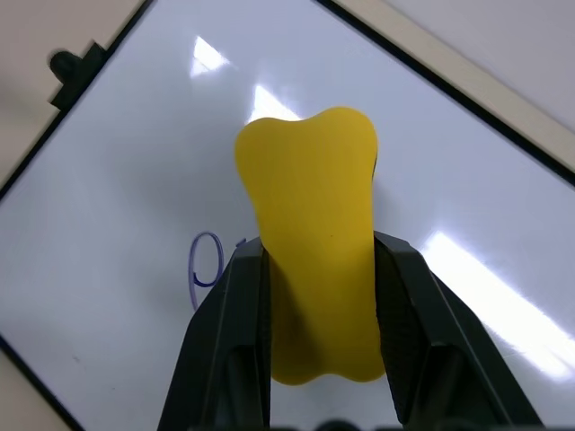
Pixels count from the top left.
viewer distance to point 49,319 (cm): 16
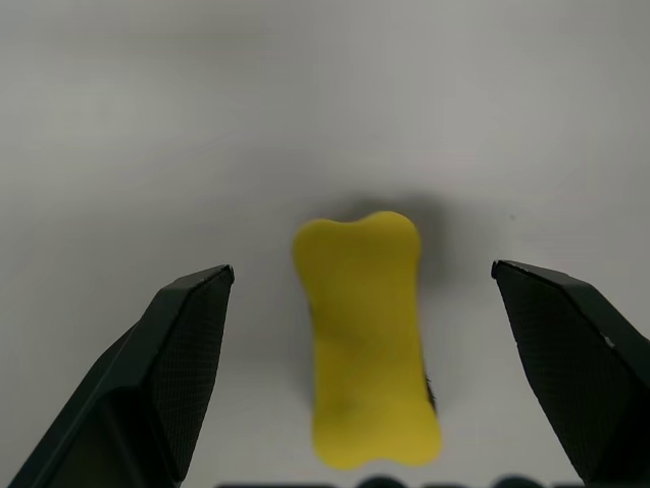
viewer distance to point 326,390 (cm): 12
